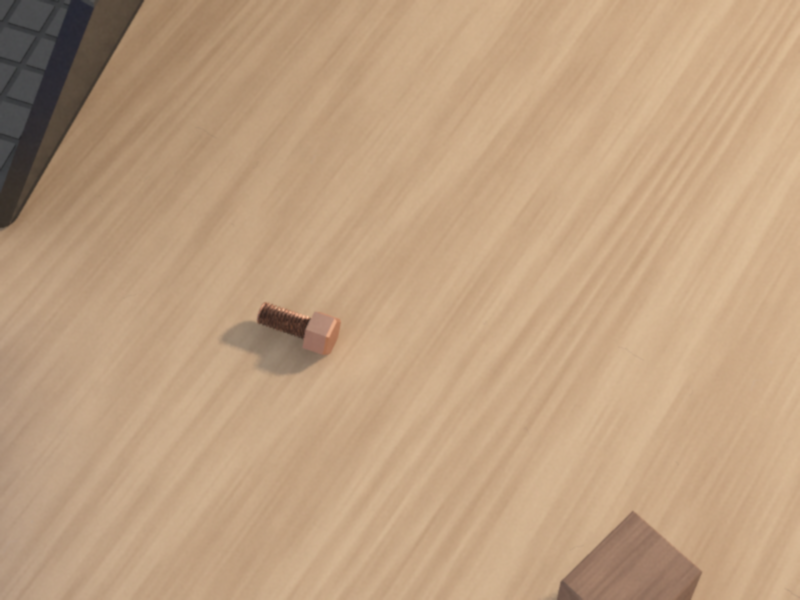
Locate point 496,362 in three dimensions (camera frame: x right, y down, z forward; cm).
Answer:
(4.0, 2.6, 65.9)

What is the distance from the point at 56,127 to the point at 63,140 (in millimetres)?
69

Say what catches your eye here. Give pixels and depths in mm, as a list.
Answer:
- bolt [302,327]: 655 mm

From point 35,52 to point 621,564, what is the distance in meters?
0.358

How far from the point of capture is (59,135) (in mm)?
695

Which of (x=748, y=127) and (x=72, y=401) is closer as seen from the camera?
(x=72, y=401)

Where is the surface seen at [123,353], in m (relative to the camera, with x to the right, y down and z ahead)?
(-0.114, 0.022, 0.663)

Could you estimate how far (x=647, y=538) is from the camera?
56.5 centimetres

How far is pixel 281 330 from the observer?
66.0 centimetres

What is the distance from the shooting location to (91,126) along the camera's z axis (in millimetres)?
722

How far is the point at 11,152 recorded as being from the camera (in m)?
0.700

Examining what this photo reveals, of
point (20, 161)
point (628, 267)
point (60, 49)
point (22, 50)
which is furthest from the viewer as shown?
point (22, 50)

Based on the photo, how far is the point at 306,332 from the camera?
650mm

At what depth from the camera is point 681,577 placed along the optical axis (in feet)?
1.828

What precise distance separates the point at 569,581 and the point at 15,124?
12.74 inches

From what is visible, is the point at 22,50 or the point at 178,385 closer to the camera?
the point at 178,385

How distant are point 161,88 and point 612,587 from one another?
1.050ft

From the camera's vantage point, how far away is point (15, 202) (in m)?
0.664
